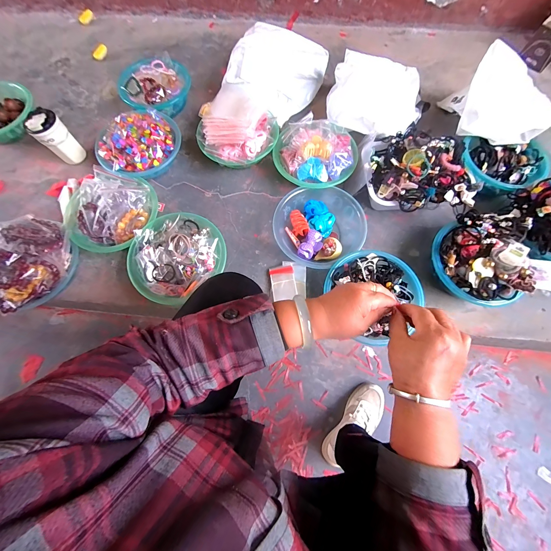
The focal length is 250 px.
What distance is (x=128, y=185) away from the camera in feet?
2.223

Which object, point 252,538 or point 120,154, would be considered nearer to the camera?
point 252,538

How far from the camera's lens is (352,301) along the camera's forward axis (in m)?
0.307

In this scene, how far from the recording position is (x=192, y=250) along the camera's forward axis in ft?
2.049

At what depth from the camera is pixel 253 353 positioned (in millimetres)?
308

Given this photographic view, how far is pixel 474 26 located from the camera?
997 mm

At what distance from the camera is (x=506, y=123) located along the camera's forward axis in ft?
2.268

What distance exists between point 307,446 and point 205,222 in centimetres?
69.4

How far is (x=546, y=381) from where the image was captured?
782mm

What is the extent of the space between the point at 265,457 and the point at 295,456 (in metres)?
0.437

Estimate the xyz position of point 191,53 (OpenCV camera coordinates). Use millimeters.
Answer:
(-318, -840, 949)

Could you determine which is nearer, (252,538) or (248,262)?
(252,538)

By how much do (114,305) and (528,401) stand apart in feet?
4.107

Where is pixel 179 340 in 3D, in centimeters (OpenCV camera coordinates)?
(-11.7, 8.0, 30.5)

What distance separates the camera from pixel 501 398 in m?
0.761

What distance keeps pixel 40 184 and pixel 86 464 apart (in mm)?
966

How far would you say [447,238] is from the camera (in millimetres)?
621

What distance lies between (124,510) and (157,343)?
14.6 cm

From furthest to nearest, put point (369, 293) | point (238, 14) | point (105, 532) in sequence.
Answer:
1. point (238, 14)
2. point (369, 293)
3. point (105, 532)

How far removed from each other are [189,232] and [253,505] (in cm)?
55.2

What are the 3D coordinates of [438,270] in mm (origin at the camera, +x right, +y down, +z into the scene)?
(399, -13, 615)

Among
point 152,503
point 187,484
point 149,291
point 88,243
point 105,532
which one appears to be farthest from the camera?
point 88,243

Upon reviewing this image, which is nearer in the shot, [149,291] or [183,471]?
[183,471]
